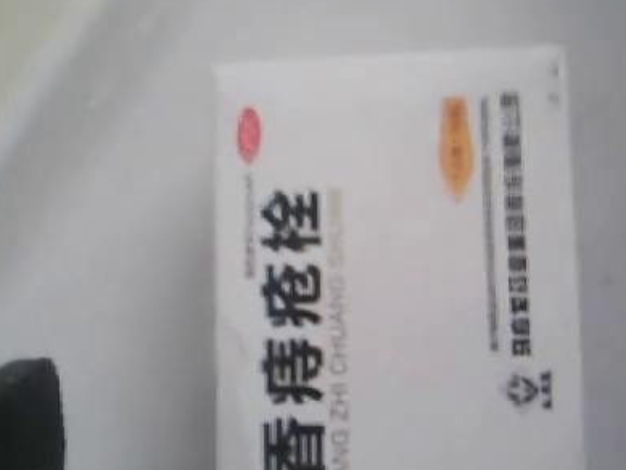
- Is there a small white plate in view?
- nope
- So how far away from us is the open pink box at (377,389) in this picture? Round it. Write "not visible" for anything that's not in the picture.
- not visible
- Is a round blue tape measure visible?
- nope
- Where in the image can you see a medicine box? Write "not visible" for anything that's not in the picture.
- (403,327)
